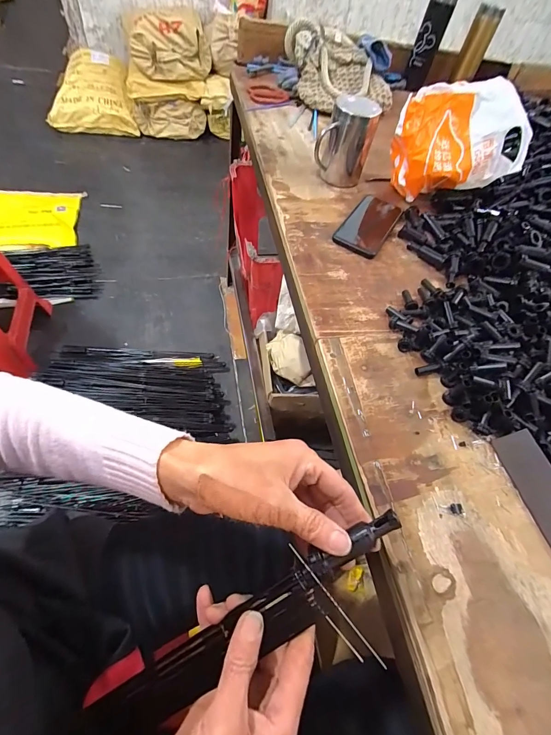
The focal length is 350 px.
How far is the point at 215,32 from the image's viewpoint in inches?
65.07

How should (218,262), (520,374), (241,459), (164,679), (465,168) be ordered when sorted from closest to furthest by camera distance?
1. (241,459)
2. (164,679)
3. (520,374)
4. (465,168)
5. (218,262)

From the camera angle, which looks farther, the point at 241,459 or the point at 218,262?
the point at 218,262

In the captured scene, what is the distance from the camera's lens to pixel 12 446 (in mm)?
287

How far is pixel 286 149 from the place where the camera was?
0.687 meters

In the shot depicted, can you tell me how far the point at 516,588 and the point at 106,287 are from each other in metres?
1.453

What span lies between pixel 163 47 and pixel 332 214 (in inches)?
69.21

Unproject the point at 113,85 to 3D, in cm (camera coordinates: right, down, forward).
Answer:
(-84.0, -145.5, 179.3)

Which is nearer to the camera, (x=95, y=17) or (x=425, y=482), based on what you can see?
(x=425, y=482)

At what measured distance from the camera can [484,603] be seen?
0.304 meters

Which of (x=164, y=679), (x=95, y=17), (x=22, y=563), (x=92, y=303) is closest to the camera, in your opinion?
(x=164, y=679)

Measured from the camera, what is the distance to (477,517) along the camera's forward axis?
0.345m

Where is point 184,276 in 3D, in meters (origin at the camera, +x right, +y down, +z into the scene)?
(-0.381, -0.379, 1.443)

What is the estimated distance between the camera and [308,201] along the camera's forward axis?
0.601m

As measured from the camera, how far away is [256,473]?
0.778 ft

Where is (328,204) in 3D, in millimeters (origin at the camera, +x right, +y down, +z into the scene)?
(93, -287, 608)

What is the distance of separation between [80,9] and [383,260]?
219.2 centimetres

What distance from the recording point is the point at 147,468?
0.797 ft

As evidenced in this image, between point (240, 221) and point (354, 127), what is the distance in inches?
23.06

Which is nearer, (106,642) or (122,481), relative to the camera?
(122,481)

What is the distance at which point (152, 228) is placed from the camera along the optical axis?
157.6 centimetres

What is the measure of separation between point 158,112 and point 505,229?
198.6 centimetres

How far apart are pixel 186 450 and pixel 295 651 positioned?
0.151 meters
